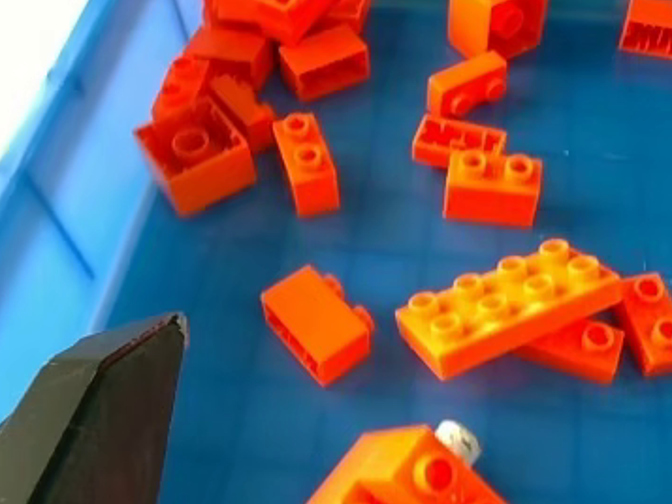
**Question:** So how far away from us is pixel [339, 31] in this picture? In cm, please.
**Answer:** 27.7 cm or so.

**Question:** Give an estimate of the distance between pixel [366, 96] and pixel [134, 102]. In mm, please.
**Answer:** Around 82 mm.

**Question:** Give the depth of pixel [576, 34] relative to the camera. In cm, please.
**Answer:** About 29.3 cm.

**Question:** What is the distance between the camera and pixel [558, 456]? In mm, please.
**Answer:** Somewhere near 192 mm.

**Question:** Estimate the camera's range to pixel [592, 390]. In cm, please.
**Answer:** The depth is 20.2 cm.

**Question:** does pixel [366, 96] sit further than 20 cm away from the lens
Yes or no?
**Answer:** Yes.

